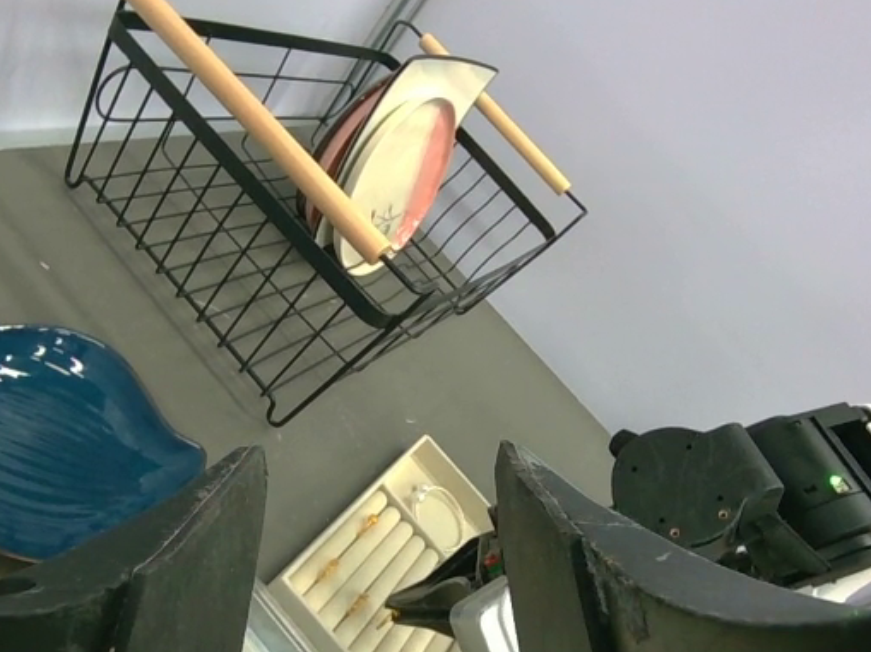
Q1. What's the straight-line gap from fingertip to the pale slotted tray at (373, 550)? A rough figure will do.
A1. approx. 38 cm

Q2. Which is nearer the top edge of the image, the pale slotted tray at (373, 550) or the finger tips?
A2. the finger tips

